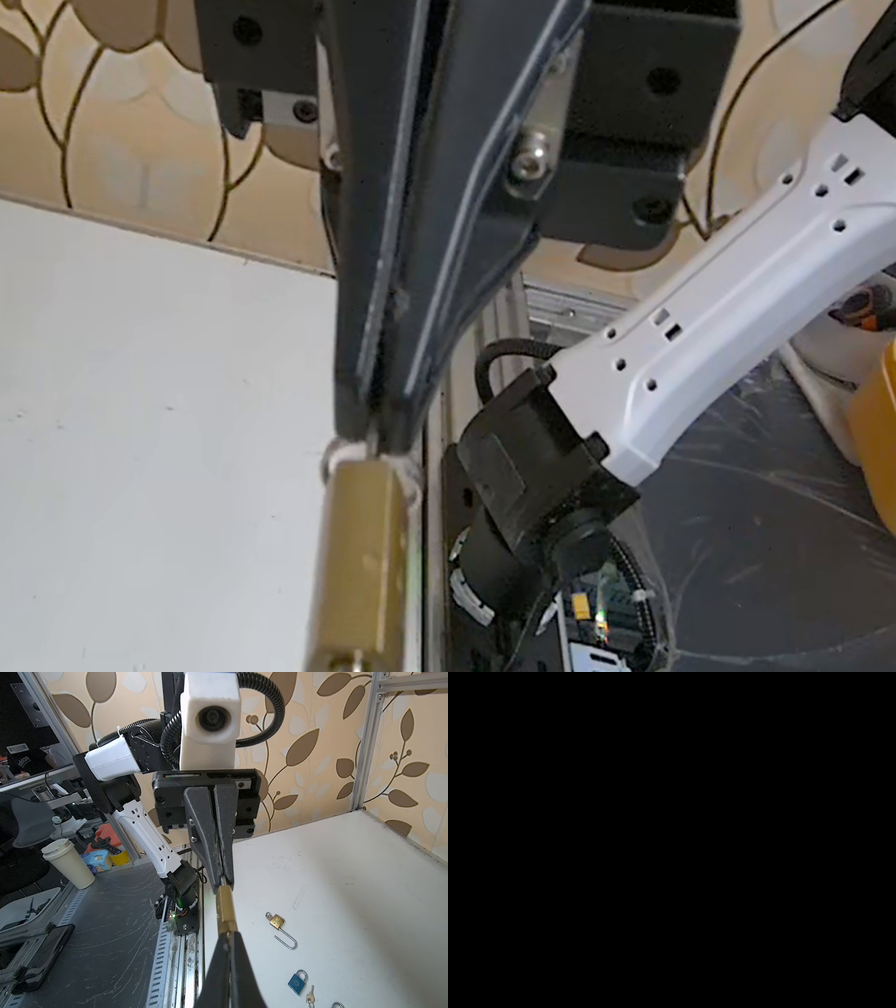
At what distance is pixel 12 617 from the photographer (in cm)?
46.8

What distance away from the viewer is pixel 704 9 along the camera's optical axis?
170 millimetres

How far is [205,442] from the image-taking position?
0.588 meters

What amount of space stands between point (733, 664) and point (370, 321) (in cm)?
55.1

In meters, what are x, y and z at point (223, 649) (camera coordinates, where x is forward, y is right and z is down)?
(0.498, -0.127, 0.161)

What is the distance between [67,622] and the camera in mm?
477

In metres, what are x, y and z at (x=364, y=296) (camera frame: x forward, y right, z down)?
(0.119, -0.012, -0.005)

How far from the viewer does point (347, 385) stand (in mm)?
117

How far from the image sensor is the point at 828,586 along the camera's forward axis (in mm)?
672

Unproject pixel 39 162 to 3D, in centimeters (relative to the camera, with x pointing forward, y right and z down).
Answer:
(74.9, -35.8, -14.2)

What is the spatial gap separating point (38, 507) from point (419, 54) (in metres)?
0.472

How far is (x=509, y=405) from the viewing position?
1.638 ft

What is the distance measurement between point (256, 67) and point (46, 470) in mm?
430

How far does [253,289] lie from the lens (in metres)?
0.703

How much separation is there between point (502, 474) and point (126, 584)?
8.64 inches

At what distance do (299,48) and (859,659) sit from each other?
1.956 feet

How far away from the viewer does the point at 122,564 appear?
51.2 cm

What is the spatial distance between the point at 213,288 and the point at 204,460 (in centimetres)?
15.8
